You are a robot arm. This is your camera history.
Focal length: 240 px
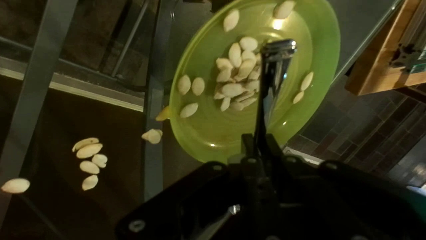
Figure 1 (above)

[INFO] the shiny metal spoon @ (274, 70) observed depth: 11.8 centimeters
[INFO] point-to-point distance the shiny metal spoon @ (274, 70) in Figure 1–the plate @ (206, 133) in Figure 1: 14.7 centimeters
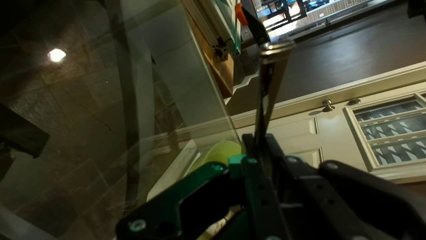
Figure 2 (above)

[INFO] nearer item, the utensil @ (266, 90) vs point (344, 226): Point (344, 226)
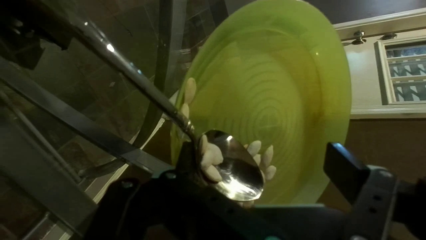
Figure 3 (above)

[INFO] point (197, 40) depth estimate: 148.9 centimeters
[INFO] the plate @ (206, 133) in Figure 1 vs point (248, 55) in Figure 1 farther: The plate @ (206, 133) in Figure 1
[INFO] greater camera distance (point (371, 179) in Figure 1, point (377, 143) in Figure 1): Point (377, 143) in Figure 1
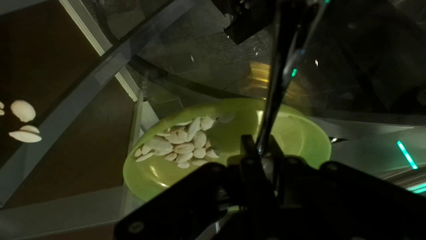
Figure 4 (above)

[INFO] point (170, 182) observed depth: 26.0 centimeters
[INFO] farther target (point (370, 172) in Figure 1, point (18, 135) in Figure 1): Point (370, 172) in Figure 1
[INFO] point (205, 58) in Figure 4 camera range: 104.3 centimeters
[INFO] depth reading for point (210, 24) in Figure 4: 92.5 centimeters
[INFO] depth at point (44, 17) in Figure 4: 13.9 centimeters
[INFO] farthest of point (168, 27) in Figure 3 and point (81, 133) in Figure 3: Point (81, 133) in Figure 3
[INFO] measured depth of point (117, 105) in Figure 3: 101.2 centimeters
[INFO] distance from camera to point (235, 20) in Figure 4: 83.2 centimeters
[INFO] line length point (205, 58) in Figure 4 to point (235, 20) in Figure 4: 24.9 centimeters
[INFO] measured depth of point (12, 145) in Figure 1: 20.0 centimeters
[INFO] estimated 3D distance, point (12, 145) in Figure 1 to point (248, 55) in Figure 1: 21.3 centimeters
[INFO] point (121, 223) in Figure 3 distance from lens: 8.5 centimeters
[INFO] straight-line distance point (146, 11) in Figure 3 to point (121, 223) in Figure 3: 119.7 centimeters
